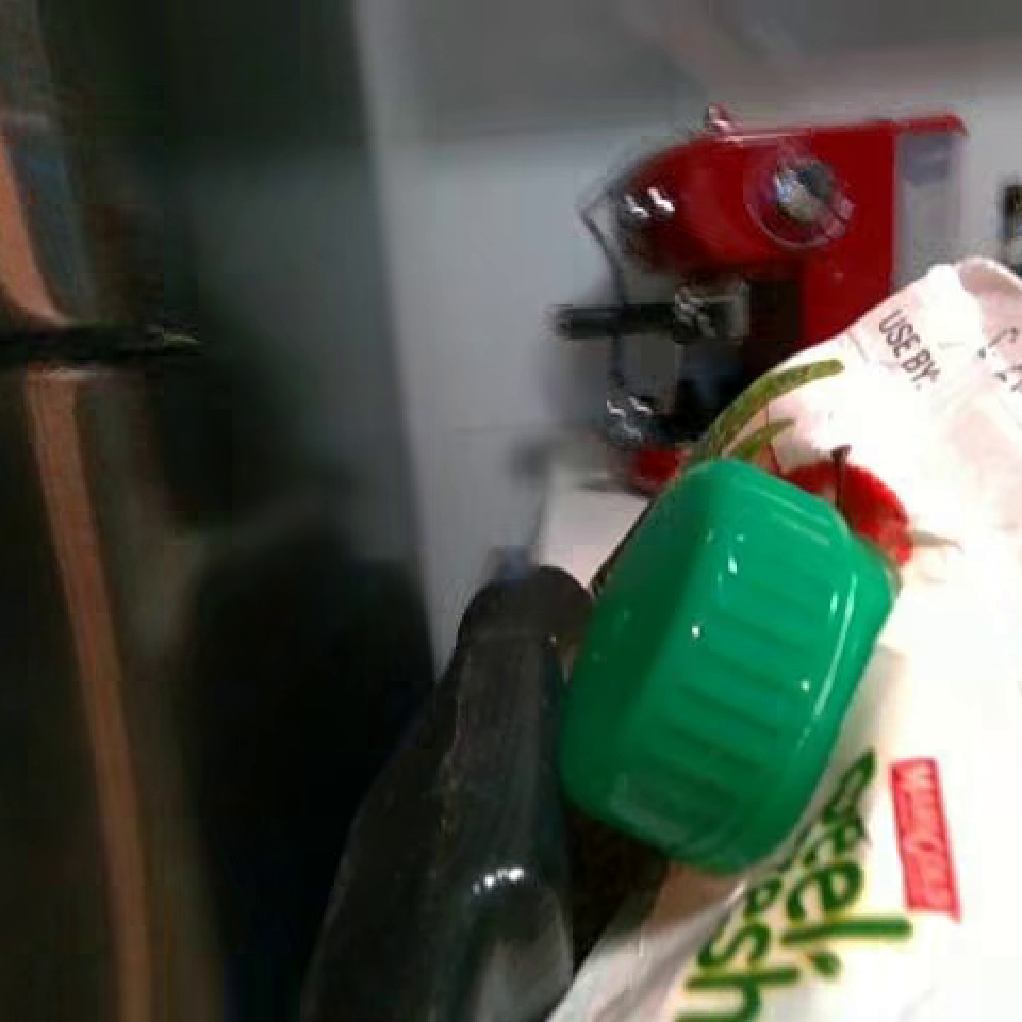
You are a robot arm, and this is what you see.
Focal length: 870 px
[request] How far back from the lens is the red coffee machine? Round it.
[reply] 62 cm.
[request] The green screw cap — how wide is it in reality? Round it.
[reply] 2 cm.
[request] How far is the red coffee machine to the white carton? Round it.
[reply] 61 cm.
